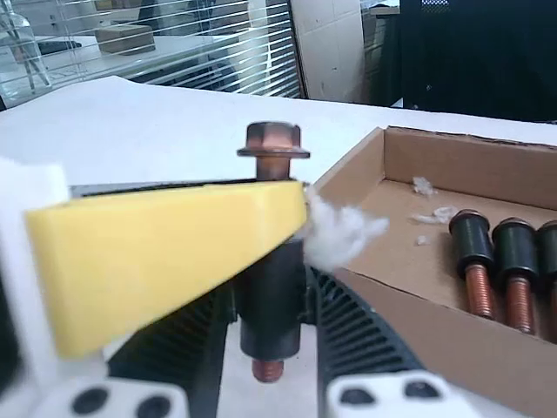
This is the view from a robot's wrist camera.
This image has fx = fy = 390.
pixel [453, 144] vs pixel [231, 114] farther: pixel [231, 114]
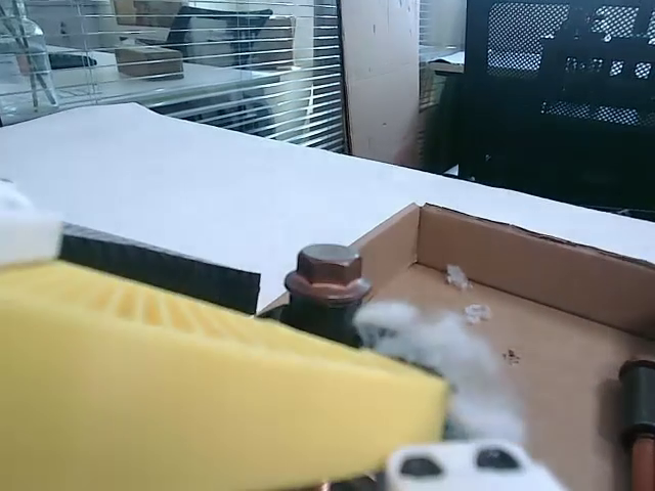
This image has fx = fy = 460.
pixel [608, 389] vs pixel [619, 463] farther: pixel [608, 389]
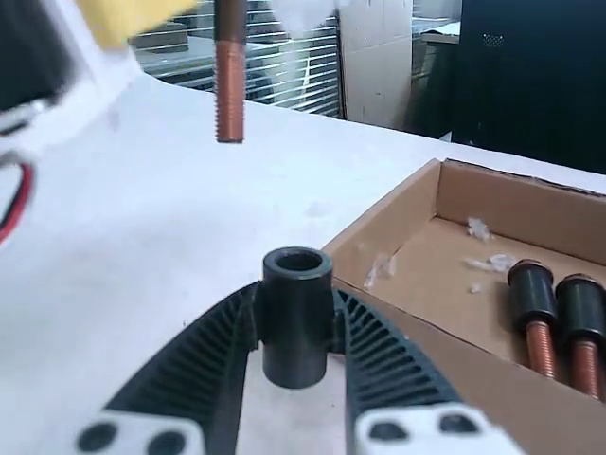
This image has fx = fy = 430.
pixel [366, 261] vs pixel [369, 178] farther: pixel [369, 178]
